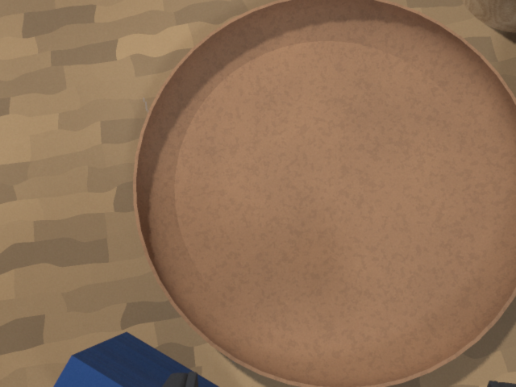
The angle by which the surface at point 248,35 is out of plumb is 41 deg.
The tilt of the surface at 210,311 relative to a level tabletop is 39 deg.
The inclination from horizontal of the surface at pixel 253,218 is 0 deg.
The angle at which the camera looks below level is 79 deg.
